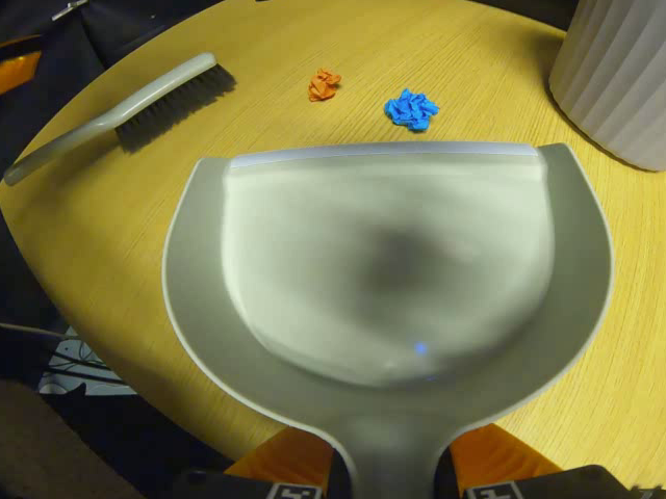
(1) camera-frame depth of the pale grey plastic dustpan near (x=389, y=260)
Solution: 167 mm
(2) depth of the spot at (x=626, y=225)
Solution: 204 mm
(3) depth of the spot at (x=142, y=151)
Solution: 301 mm
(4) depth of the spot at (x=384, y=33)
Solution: 343 mm
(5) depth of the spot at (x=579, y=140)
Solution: 245 mm
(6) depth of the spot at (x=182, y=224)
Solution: 164 mm
